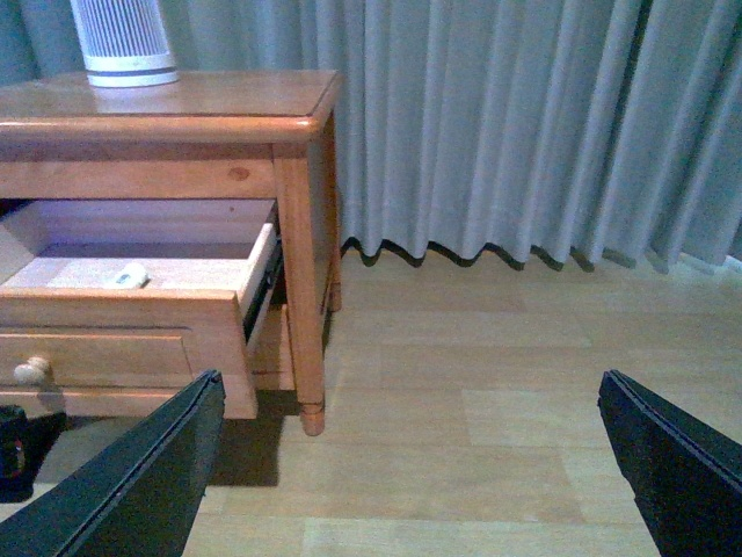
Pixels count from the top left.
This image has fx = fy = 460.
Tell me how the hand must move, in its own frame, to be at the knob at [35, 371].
left 29.7 centimetres / down 19.2 centimetres / forward 22.5 centimetres
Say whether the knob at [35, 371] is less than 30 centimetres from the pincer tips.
no
